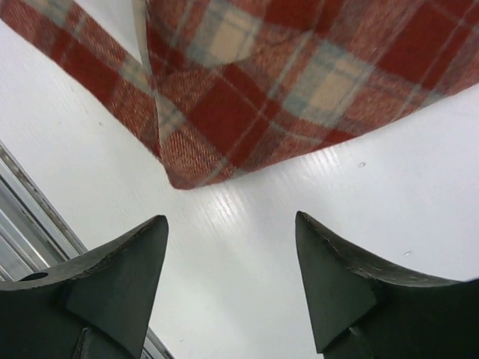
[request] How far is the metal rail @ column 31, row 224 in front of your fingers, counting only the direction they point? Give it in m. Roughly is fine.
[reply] roughly 0.05 m
